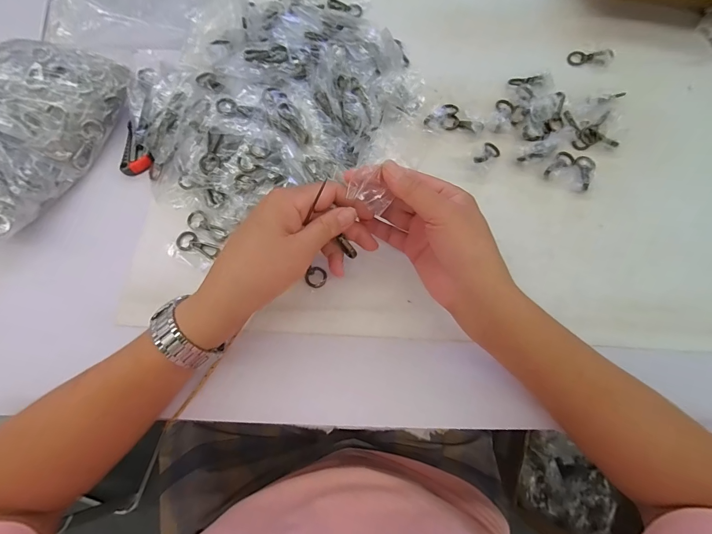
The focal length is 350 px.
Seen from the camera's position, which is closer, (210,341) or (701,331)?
(210,341)

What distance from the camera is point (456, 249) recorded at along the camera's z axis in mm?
273

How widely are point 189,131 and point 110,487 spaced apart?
919mm

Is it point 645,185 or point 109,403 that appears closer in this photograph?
point 109,403

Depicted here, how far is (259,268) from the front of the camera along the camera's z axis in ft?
0.877

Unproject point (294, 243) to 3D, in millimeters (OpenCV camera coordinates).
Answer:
(-50, -19, 284)

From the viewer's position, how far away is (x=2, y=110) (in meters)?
0.362

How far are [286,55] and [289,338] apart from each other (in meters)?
0.327

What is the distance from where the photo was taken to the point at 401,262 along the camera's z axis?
37.1cm

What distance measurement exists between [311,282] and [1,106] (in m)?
0.372

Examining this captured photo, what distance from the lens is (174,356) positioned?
0.887ft

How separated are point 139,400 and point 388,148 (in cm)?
36.0

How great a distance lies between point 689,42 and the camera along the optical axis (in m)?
0.468

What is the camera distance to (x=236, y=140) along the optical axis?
0.375m

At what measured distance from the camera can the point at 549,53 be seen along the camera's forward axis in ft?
1.540

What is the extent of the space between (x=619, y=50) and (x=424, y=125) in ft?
0.924

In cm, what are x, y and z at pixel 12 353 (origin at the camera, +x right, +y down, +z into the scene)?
(-90.8, 22.8, 91.5)

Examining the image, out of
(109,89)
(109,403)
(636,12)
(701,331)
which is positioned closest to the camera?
(109,403)

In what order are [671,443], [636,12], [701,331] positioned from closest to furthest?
[671,443], [701,331], [636,12]

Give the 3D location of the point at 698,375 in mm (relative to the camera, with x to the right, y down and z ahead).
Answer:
(417, 132, 422)

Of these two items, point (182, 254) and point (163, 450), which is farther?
point (163, 450)

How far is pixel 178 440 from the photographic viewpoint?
48.9 cm

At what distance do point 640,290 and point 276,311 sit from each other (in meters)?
0.390
